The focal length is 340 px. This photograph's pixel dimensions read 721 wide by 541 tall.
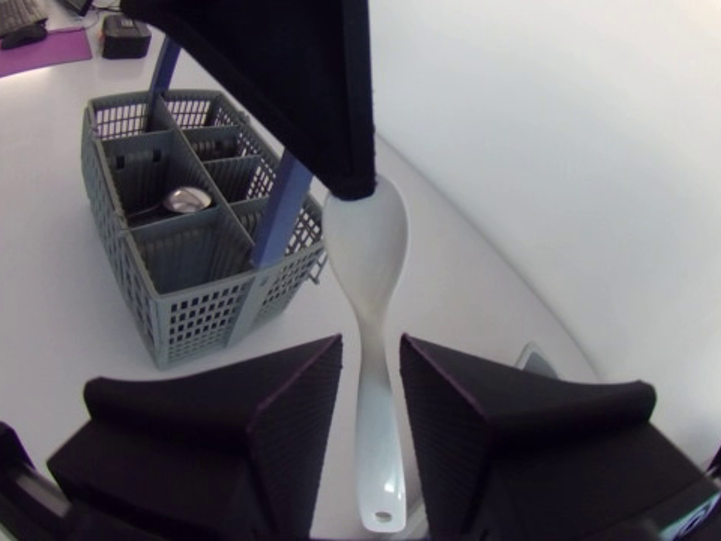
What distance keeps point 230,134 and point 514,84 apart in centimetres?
53.3

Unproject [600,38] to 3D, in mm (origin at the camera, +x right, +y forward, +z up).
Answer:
(433, 396, 418)

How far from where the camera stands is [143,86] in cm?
43.4

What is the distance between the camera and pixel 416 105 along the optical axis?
67.0cm

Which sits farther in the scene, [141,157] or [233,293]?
[141,157]

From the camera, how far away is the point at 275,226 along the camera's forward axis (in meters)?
0.176

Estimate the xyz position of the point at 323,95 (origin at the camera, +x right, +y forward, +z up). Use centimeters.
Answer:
(-1.3, 10.7, 6.0)

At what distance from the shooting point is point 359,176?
125 mm

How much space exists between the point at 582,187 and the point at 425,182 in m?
0.324

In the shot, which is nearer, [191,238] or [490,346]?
[191,238]

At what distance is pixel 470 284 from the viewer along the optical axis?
1.747 ft

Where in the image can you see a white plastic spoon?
[365, 271]

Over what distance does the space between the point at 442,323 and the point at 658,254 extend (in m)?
0.468

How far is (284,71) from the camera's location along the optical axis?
0.337 ft

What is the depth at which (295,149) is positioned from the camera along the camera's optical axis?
121 mm

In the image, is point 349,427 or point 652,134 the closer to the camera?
point 349,427

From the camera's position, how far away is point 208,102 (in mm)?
307

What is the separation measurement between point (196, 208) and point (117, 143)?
10.6 centimetres
